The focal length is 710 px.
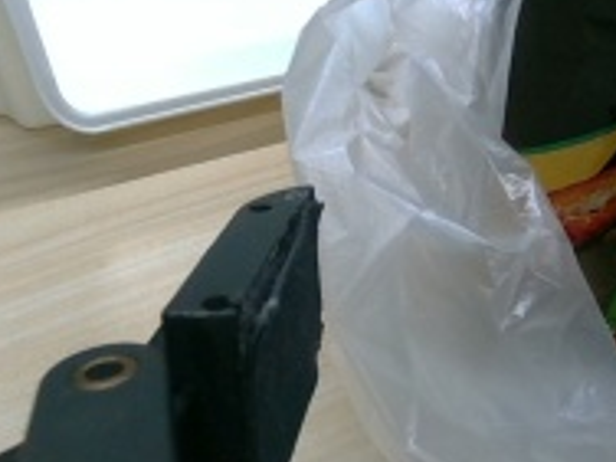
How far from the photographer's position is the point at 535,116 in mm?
164

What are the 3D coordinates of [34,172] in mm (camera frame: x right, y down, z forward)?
(-93, -21, 266)

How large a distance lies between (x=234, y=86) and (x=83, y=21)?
101 mm

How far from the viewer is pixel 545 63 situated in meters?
0.156

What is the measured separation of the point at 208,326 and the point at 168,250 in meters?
0.178

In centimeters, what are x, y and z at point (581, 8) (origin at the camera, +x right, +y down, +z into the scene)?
(6.0, -4.9, 14.7)

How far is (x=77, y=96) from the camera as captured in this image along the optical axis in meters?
0.292

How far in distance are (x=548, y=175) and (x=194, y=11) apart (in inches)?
8.44

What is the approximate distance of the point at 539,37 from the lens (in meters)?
0.153

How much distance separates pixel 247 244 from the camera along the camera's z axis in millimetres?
86

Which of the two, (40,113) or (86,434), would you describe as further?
(40,113)

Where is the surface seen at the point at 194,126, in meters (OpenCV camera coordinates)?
(-0.042, -0.041, 0.285)

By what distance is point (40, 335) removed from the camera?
0.732ft

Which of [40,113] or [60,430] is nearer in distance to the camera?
[60,430]

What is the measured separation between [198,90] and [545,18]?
14.1cm

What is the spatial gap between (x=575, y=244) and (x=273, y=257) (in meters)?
0.143

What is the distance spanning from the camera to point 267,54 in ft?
1.038

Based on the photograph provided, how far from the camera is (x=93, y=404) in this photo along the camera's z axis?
0.067m

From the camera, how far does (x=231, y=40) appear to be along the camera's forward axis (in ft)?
1.053

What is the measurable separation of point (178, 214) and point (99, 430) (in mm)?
195
